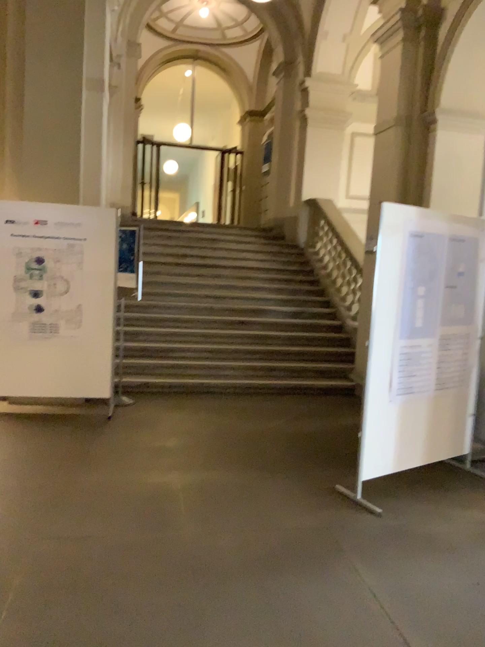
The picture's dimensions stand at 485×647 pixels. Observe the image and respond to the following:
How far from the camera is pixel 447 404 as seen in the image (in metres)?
4.00

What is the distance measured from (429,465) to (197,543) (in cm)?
216

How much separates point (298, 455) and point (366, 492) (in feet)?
2.56

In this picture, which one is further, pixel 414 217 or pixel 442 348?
pixel 442 348

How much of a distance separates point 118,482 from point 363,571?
169 cm

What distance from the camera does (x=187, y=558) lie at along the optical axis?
107 inches

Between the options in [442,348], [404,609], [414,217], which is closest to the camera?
[404,609]

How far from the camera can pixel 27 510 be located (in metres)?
3.14

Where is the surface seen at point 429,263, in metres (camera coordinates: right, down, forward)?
(1.26, -0.40, 3.67)

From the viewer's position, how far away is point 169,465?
395 cm

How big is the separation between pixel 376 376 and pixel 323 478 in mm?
896

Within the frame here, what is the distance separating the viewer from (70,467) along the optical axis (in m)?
3.80

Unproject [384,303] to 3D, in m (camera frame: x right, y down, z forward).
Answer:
(0.90, -0.12, 3.47)

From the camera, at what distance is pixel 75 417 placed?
16.3 ft

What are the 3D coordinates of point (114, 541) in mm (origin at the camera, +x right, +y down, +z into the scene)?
(-685, 1156, 2857)

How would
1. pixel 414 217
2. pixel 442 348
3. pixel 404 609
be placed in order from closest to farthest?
pixel 404 609 < pixel 414 217 < pixel 442 348

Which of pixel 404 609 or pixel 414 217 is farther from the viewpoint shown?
pixel 414 217

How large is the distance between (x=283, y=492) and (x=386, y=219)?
192cm

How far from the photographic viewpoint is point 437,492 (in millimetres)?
3744

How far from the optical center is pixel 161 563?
267cm

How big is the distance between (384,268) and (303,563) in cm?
183

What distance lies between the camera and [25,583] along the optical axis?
2.46 meters
